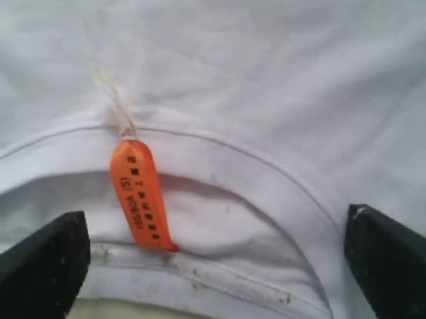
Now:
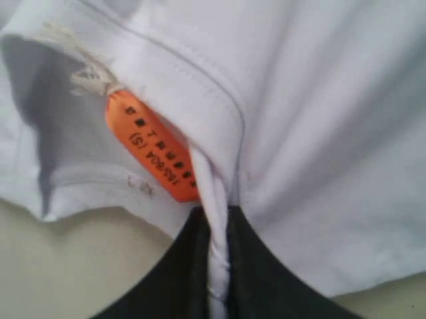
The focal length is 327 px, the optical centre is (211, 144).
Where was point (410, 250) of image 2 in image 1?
out of view
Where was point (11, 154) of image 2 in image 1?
out of view
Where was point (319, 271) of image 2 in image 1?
out of view
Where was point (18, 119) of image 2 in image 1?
out of view
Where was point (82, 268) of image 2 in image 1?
out of view
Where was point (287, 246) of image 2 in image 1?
out of view
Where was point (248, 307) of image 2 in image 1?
on the gripper
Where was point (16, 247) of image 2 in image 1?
out of view
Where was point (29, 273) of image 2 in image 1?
out of view
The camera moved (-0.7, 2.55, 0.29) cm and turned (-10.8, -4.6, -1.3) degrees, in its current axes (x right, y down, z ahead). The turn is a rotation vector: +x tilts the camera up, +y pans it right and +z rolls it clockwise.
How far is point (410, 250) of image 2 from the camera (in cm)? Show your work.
Same point in image 1: out of view, so can't triangulate
Depth by eye ≈ 15.0 cm
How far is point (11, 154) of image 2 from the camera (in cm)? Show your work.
Same point in image 1: out of view, so can't triangulate
Depth by eye ≈ 16.6 cm
